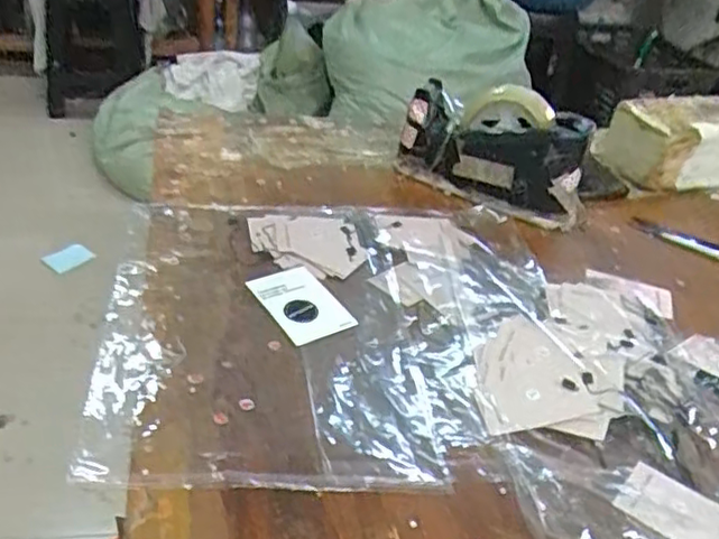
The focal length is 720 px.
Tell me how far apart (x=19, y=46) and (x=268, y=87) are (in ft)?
3.051

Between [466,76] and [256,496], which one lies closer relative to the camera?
[256,496]

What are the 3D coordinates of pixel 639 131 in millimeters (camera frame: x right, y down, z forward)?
(321, -158, 870)

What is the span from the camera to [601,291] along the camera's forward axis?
68.3cm

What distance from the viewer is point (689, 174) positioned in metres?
0.877

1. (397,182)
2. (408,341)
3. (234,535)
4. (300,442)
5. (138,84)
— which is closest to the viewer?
(234,535)

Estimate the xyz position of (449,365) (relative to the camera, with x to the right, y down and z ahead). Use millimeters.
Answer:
(71, 77, 580)

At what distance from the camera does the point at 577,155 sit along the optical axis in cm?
75.0

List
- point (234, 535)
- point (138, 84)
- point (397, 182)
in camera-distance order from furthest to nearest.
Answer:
point (138, 84) → point (397, 182) → point (234, 535)

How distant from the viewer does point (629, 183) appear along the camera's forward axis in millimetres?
883

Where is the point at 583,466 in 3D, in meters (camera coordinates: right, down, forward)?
(0.156, 0.138, 0.512)

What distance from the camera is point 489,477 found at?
49.4 centimetres

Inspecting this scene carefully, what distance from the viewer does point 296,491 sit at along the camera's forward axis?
45.7 centimetres

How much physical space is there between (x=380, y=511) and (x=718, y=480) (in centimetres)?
23.5

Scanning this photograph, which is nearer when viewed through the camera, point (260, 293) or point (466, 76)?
point (260, 293)

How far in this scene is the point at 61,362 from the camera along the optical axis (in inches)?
59.53

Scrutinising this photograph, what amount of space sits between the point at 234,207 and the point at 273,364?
0.228m

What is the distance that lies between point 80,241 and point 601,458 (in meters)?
1.568

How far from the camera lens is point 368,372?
56.2 centimetres

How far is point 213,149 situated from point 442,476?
1.684 feet

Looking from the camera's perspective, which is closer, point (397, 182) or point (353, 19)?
point (397, 182)

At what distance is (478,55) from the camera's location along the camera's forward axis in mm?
2023

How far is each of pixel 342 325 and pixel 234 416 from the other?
0.138 m
